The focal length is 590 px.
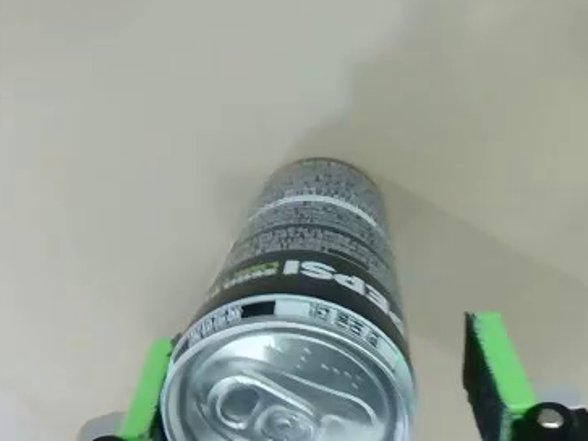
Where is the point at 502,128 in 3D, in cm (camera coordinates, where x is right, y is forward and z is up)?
(8.3, 22.3, 3.5)

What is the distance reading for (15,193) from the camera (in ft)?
0.884

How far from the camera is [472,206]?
0.774 feet

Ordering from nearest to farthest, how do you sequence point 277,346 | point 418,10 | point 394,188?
1. point 277,346
2. point 418,10
3. point 394,188

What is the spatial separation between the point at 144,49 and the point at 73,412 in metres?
0.209

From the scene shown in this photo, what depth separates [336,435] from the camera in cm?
11.5

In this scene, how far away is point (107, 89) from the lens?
24.3 cm

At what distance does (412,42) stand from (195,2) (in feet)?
0.290

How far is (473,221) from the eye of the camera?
0.780ft

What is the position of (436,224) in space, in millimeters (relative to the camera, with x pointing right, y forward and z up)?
(59, 241, -2)

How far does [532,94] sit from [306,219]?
0.118 meters

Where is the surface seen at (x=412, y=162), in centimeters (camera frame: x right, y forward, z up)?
(4.8, 23.4, 2.3)

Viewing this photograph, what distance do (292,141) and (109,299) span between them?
12.3 centimetres

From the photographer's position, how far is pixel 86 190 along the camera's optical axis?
0.262 meters

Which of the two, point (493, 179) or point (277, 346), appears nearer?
point (277, 346)

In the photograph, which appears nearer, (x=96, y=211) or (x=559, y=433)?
(x=559, y=433)

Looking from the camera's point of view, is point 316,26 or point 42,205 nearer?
point 316,26

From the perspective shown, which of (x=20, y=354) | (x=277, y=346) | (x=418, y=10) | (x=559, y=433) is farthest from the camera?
(x=20, y=354)

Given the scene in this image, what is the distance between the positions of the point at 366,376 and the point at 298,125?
0.468ft

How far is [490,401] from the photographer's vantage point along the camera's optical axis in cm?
11.2

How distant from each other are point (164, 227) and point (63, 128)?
2.55 inches

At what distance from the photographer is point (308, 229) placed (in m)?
0.151

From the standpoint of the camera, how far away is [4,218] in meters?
0.275
